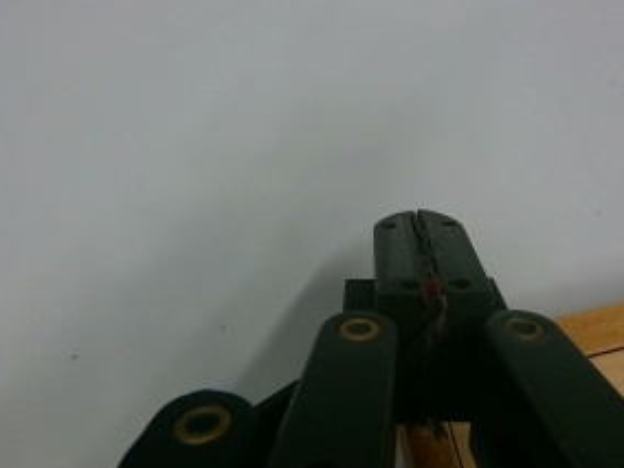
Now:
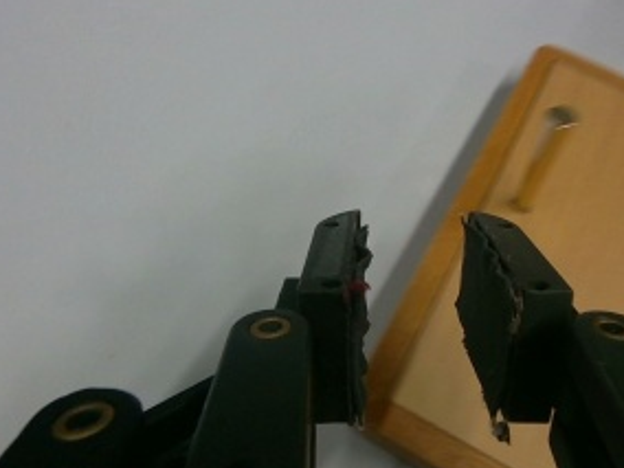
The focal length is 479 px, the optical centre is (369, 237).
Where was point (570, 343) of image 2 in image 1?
on the gripper
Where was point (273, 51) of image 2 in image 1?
[501, 174]
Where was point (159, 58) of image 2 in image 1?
[335, 192]
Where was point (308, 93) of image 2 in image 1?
[567, 252]
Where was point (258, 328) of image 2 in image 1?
on the gripper
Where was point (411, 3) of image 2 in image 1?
out of view
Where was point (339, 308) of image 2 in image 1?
on the gripper
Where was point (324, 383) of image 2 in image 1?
on the gripper
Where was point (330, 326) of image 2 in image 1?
on the gripper
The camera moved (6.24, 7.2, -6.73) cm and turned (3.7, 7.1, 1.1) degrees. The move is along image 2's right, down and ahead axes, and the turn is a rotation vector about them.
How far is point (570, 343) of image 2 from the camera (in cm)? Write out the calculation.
Match in image 1: it moves with the camera, so can't triangulate
Depth ≈ 7.1 cm
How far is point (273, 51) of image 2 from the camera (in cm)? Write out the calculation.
Match in image 1: (501, 174)
Lens distortion: small
With the camera's turn undone = (501, 174) rotated by (-3.7, -7.1, -1.1) degrees = (437, 205)
Disparity in x = 437 - 273 = 164 px
Pixels from centre = 437 - 369 = 68 px
Depth = (focal length · move right - pixels from centre · move ahead) / disparity = (479 · 6.24 - 68 · (-6.73)) / 164 = (2988.96 - (-457.64)) / 164 = 3446.6 / 164 = 21.0 cm
